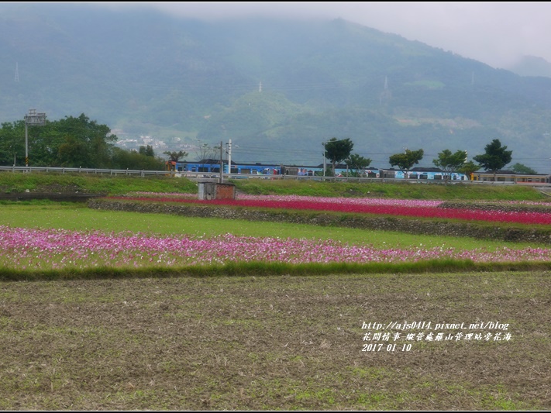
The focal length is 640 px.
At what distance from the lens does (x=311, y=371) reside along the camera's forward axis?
292 inches

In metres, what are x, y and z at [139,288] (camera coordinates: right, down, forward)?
(-2.64, 1.60, 12.49)

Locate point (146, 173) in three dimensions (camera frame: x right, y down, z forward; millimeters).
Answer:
(-12243, -3151, 60673)

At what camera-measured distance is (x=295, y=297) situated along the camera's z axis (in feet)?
38.6

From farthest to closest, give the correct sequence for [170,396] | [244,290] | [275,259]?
[275,259] > [244,290] > [170,396]

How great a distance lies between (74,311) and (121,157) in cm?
6040

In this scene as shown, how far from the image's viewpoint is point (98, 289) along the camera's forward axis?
12.3 m

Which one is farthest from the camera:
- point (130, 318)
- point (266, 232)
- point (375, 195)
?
point (375, 195)

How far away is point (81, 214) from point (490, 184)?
161ft

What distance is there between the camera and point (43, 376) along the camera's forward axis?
275 inches

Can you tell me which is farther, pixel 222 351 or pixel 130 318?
pixel 130 318

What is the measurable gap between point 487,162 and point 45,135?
5234cm

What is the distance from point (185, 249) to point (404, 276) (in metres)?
5.64

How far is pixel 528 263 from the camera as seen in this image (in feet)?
55.8

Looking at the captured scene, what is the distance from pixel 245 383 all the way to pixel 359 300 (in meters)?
5.03

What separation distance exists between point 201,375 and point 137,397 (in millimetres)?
878

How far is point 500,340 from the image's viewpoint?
8966 millimetres

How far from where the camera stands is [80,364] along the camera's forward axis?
24.3 ft

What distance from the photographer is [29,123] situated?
63.8 m

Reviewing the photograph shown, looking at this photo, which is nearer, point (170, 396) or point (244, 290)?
point (170, 396)

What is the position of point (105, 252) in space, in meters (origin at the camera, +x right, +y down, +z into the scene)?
(-4.28, 1.15, 16.15)

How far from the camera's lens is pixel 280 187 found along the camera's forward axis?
193ft

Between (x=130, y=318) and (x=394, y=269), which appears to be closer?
(x=130, y=318)
